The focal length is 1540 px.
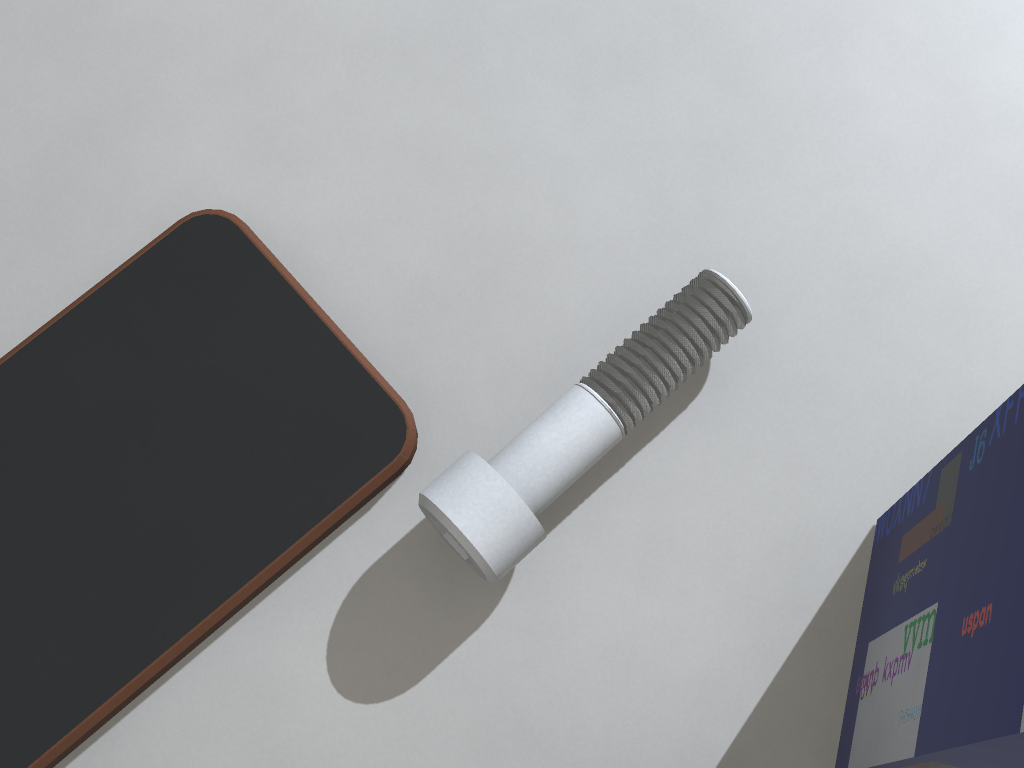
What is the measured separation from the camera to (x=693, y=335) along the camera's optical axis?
1.077ft

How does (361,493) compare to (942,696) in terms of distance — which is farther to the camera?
(361,493)

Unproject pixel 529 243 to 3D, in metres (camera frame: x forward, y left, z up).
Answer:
(0.354, -0.004, 0.032)

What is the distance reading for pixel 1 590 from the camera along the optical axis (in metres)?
0.324

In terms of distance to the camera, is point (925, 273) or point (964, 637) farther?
point (925, 273)

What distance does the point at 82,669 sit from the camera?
1.047 feet

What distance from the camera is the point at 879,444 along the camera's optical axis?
0.340 m

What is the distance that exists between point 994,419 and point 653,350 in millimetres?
92

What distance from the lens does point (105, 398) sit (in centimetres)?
33.6

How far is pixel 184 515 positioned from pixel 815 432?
13.9cm

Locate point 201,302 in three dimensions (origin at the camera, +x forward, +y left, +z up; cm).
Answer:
(34.2, 6.9, 1.8)

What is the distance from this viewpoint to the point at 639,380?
0.326 metres

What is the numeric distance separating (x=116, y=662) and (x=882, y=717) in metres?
0.155

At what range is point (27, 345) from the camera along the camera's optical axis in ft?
1.114

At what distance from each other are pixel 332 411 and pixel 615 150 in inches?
3.61

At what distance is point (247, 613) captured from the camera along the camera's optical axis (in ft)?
1.084

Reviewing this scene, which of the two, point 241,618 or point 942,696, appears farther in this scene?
point 241,618

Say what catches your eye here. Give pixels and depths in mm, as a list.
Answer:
- bolt (577, 429): 321 mm
